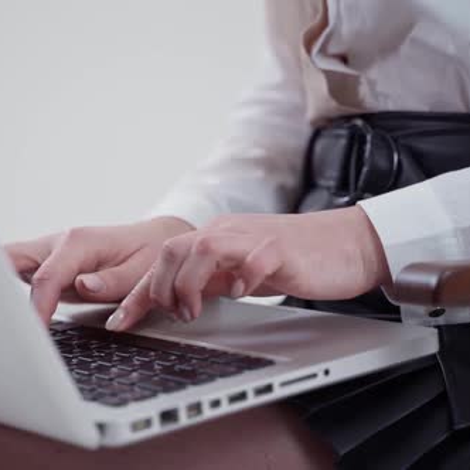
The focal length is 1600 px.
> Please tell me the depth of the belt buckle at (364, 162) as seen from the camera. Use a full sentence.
The belt buckle at (364, 162) has a depth from the camera of 118.7 centimetres.
